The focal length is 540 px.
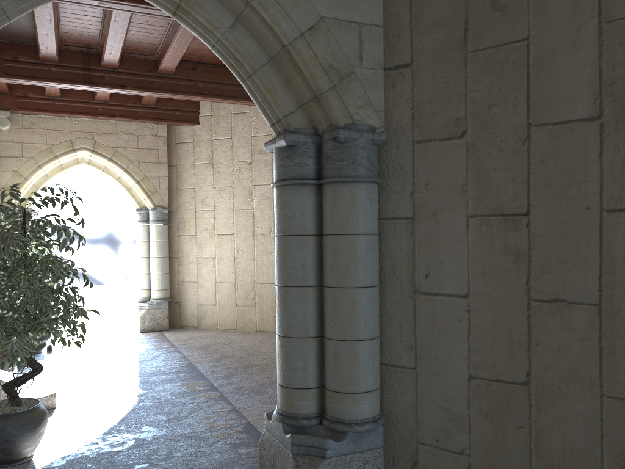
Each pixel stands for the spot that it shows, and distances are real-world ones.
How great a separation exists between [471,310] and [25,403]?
2.63 meters

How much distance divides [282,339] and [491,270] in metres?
0.96

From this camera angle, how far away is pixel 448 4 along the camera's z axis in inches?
90.2

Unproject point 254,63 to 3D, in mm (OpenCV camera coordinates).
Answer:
(-249, -847, 2331)

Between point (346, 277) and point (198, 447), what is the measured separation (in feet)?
5.52

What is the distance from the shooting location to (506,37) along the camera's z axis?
215 cm

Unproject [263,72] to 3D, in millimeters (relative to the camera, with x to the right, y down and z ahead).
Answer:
(-211, -815, 2354)

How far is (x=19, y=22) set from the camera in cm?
501

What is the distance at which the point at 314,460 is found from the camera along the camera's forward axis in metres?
2.33

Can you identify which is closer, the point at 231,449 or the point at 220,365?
the point at 231,449

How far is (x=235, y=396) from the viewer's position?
14.5 feet

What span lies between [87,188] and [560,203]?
27.7ft

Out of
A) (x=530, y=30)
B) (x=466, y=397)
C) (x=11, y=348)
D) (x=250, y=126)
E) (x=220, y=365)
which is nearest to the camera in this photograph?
(x=530, y=30)

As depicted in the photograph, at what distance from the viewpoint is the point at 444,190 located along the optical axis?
2.33m

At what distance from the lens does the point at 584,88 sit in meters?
1.99

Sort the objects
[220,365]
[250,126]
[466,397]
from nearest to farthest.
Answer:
[466,397]
[220,365]
[250,126]

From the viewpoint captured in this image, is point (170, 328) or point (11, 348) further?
point (170, 328)

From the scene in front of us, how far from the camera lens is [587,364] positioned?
2.01 meters

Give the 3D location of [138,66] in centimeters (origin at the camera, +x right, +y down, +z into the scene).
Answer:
(-191, -213, 596)

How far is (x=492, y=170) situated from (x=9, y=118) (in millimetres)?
6651

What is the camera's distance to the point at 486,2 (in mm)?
2192

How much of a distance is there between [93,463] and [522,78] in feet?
9.77

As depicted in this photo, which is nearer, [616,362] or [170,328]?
[616,362]
